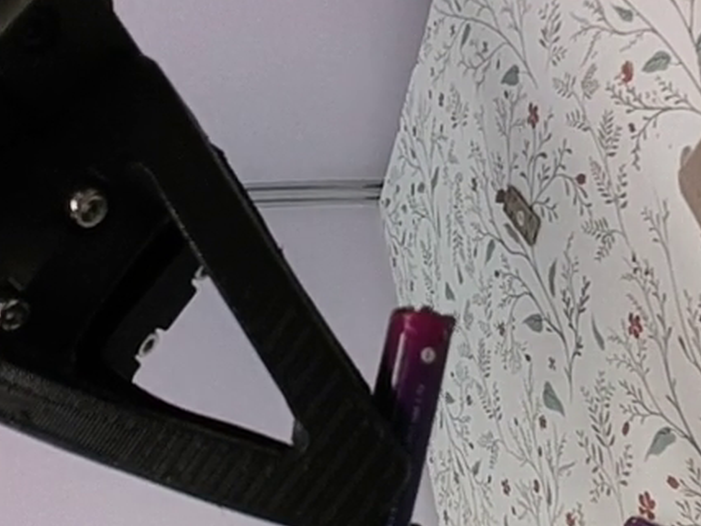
(1) How far does point 410,0 lie from the point of view of this shot? [centimeters]
Solution: about 64.3 cm
(2) How far does point 429,520 lie from the point of view of this shot? [centimeters]
Solution: about 65.4 cm
(3) How far does point 310,310 lie from the point of view of this shot? [centimeters]
Solution: about 7.8 cm
(4) How far does point 226,58 lie from the point of view of this shot? [centimeters]
Solution: about 69.0 cm
(5) How far does point 377,338 lie from the point of view of this shot? [centimeters]
Solution: about 79.4 cm
(6) How far does point 131,43 lie from the point of view of this shot? [centimeters]
Solution: about 8.2 cm
(7) Find the depth of point 375,28. [centimeters]
Solution: about 67.5 cm
